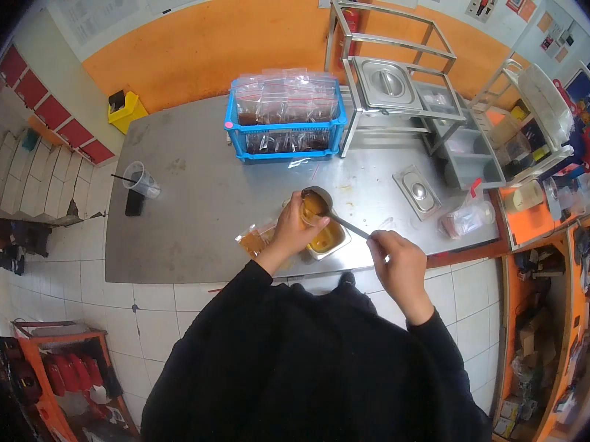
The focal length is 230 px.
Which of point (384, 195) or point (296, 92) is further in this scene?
point (384, 195)

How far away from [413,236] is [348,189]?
249mm

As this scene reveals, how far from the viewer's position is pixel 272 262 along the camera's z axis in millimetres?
401

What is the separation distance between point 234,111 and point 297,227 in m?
0.37

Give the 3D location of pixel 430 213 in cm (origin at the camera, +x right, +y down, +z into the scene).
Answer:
(43.4, -2.3, 63.7)

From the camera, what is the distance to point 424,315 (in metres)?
0.28

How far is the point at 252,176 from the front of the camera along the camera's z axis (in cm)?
68.9

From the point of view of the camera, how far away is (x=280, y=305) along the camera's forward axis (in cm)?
38.9

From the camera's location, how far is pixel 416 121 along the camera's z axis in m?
0.71

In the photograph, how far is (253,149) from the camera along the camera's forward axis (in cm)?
68.0

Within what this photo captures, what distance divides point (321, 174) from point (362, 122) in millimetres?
339

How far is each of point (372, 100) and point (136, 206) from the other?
2.623 feet

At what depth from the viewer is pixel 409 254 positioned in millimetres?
287

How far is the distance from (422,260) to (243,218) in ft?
1.61

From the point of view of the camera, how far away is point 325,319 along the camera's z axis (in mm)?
366

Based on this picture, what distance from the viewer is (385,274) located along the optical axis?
1.017ft

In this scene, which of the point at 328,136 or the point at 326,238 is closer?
the point at 326,238

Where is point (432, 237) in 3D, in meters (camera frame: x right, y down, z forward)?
(0.431, 0.053, 0.618)

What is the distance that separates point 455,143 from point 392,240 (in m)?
0.64

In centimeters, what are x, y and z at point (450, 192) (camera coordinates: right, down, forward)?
(55.7, -10.4, 67.0)

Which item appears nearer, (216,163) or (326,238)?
(326,238)
